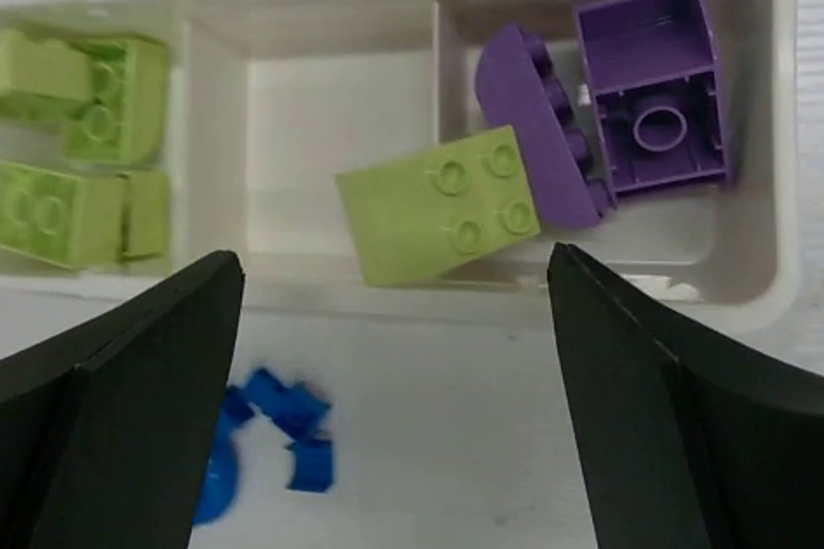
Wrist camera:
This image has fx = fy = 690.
[request] To swap the yellow-green brick located at column 439, row 208 and the blue lego located at column 312, row 474, which way should someone at the camera slide the yellow-green brick located at column 439, row 208, left or right?
[reply] Left.
[request] If a tape measure were stretched from the blue lego located at column 312, row 474 to the yellow-green brick located at column 439, row 208, which way would it unroll in the image, left or right?
[reply] Right.
